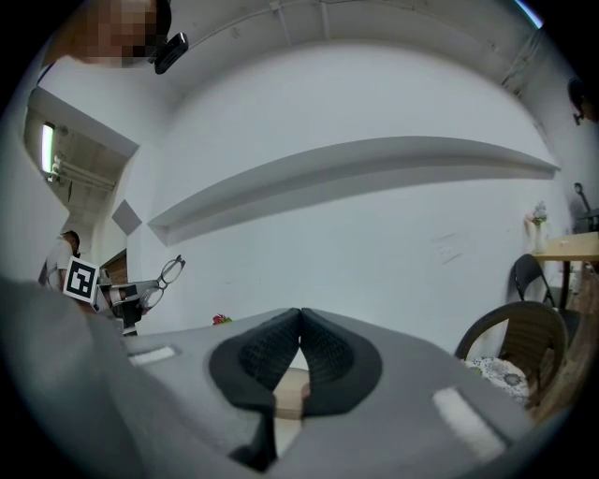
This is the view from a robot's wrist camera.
shallower of the spot at (231, 295) and the spot at (171, 265): the spot at (231, 295)
dist the spot at (284, 272) to the spot at (231, 295): 0.313 meters
distance the spot at (209, 169) to the spot at (199, 168): 0.084 meters
distance from the spot at (171, 265) to the spot at (226, 167): 0.782 meters
depth of the spot at (226, 167): 0.550 meters
